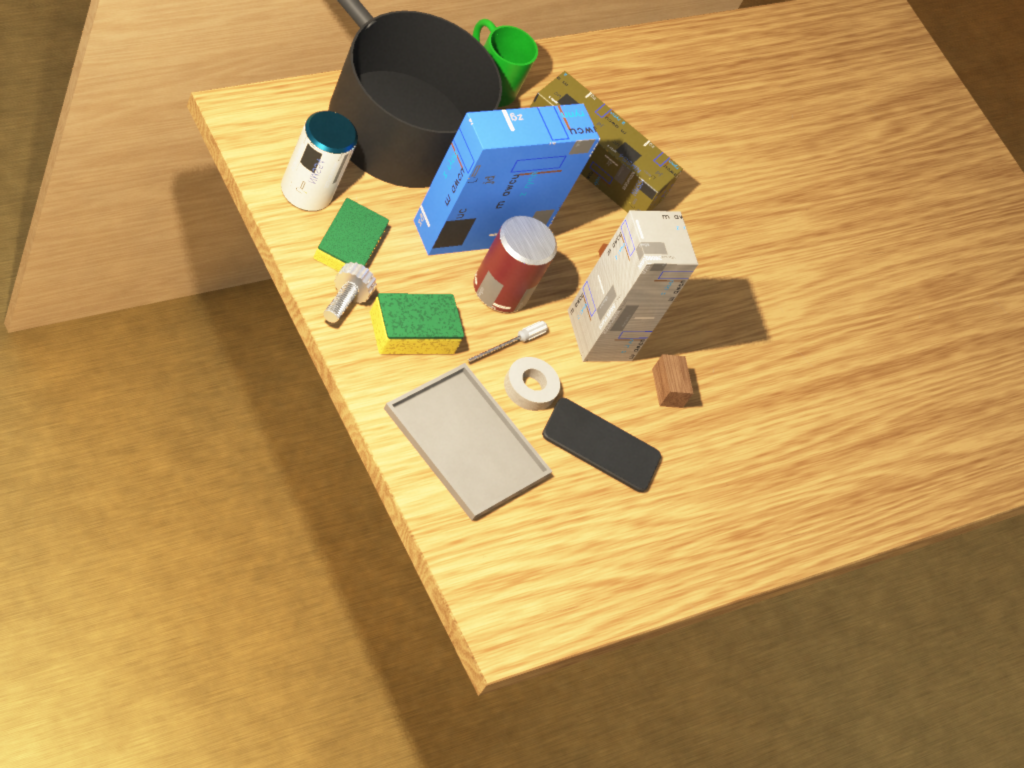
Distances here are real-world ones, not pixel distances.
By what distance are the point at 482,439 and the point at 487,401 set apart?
2.17 inches

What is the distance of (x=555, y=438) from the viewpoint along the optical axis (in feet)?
8.464

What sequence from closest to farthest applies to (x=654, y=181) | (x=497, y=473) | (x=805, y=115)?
(x=497, y=473)
(x=654, y=181)
(x=805, y=115)

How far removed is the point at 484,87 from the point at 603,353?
0.390 meters

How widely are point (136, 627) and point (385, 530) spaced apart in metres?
0.460

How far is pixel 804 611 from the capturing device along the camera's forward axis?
3.710m

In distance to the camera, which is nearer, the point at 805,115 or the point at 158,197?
the point at 805,115

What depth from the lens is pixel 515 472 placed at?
253.8 cm

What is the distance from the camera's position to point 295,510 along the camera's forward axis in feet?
11.388

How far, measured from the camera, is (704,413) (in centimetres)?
269.3

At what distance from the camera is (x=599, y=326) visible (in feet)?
8.616

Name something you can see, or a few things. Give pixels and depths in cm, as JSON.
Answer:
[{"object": "box", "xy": [617, 151], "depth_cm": 280.2}, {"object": "pot", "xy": [413, 88], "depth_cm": 282.5}]

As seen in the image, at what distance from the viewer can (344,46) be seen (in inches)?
126.50

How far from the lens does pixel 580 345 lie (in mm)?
2676

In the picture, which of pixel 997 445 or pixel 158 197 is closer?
pixel 997 445

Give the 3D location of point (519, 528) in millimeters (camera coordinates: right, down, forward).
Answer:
(9, 168, 2500)

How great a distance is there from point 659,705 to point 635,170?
1.074 m

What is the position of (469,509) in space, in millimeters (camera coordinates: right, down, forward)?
(-49, 145, 2477)
